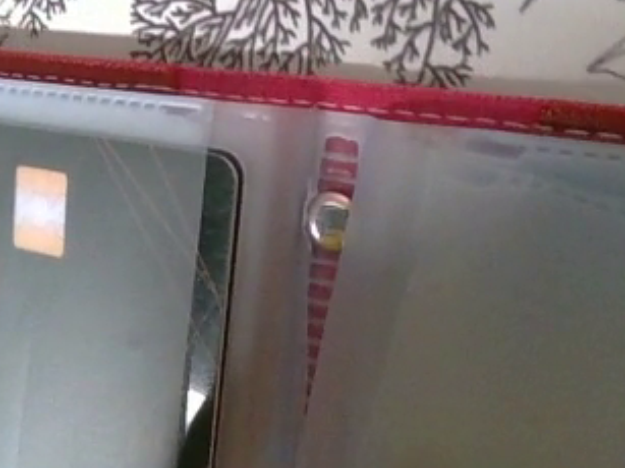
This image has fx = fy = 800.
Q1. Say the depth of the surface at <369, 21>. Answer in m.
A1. 0.091 m

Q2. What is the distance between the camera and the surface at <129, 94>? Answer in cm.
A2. 10.0 cm

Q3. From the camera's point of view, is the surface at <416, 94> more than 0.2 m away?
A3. no

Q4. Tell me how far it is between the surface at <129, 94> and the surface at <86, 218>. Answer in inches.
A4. 0.7 in

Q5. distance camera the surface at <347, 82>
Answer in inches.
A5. 3.6 in

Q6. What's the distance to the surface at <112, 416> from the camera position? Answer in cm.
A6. 10.8 cm

